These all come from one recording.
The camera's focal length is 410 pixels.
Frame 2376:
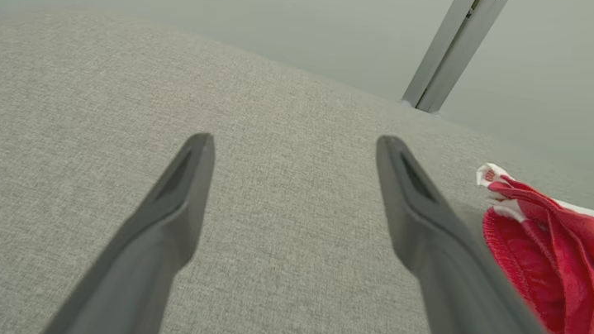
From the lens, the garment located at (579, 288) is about 8.3 inches away.
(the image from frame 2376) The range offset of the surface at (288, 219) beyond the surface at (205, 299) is 2.0 inches.
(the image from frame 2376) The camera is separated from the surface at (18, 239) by 7.7 inches.
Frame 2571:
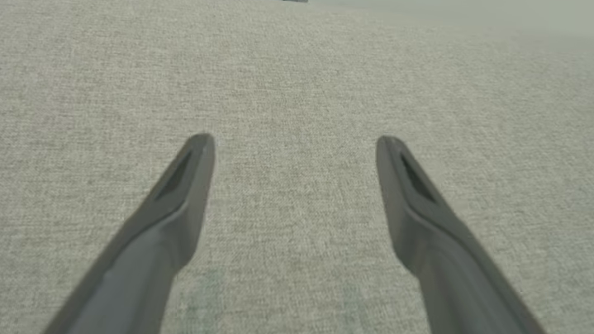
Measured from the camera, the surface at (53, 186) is 5.8 inches away.
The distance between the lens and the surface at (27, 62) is 7.5 inches.
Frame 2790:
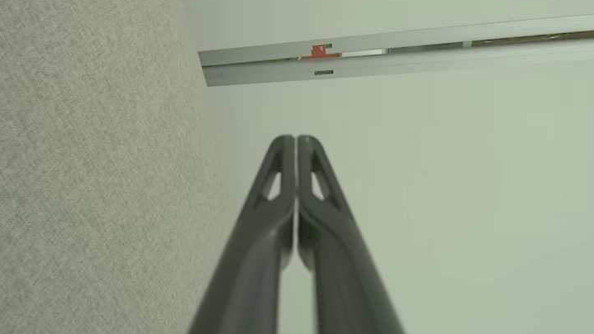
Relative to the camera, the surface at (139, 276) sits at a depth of 10.7 inches.
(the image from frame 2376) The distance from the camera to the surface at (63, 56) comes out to 12.5 inches.
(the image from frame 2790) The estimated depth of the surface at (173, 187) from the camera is 12.8 inches.
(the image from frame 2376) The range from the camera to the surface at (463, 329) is 2.6 inches.
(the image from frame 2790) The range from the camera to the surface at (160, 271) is 11.8 inches.
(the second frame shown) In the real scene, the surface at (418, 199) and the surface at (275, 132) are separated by 4.5 inches, point to point.
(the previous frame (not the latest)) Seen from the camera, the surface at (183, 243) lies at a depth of 3.2 inches.
